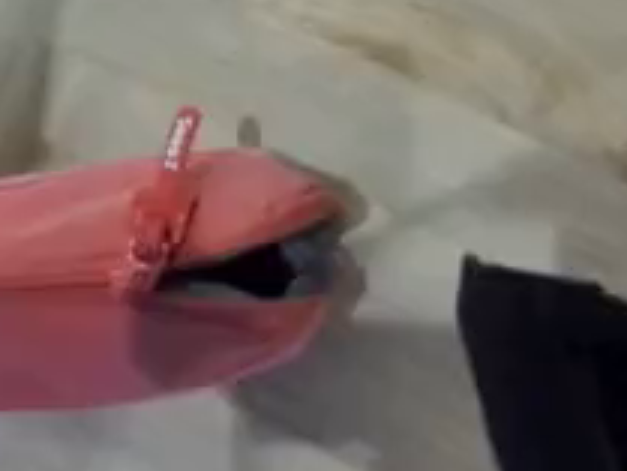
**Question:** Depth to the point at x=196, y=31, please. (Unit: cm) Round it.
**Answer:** 41

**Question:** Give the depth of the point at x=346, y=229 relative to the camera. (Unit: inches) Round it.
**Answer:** 16

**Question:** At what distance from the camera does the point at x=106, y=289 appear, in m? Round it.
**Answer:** 0.32

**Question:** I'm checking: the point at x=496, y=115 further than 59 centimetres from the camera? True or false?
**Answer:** False.

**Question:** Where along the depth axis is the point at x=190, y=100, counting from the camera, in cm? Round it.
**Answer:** 41

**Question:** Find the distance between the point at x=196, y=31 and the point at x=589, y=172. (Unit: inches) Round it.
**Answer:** 6

